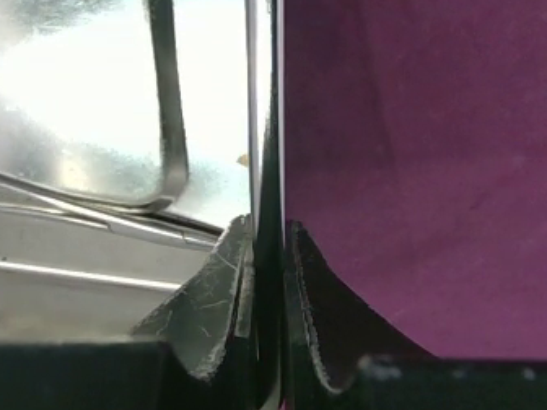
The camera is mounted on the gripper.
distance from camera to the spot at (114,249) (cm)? Roughly 18.7 centimetres
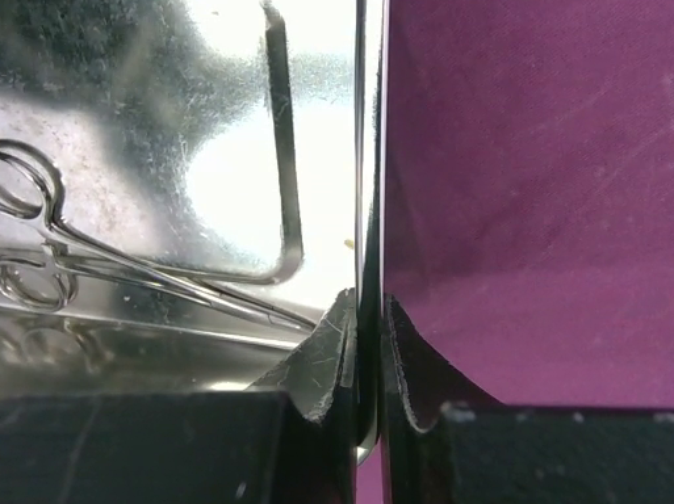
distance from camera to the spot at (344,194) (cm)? Roughly 14.6 centimetres
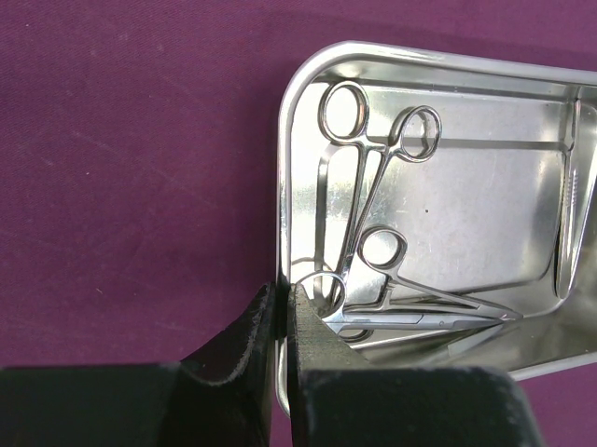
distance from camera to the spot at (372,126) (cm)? Roughly 16.8 centimetres
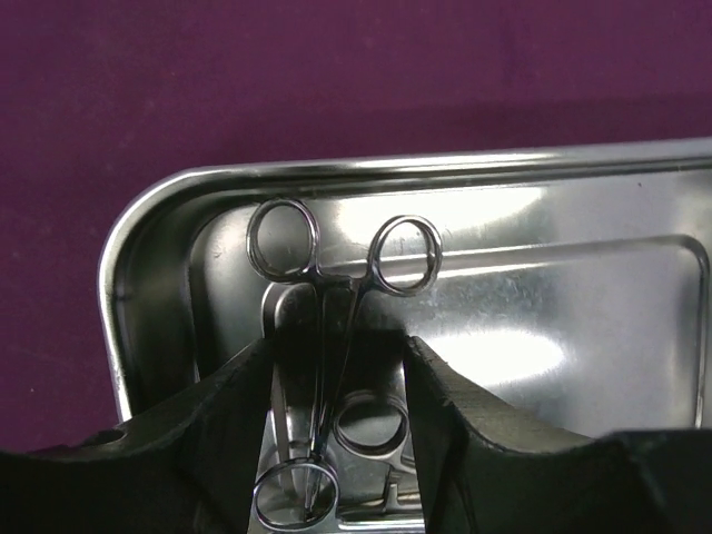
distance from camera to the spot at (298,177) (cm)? Roughly 11.3 centimetres
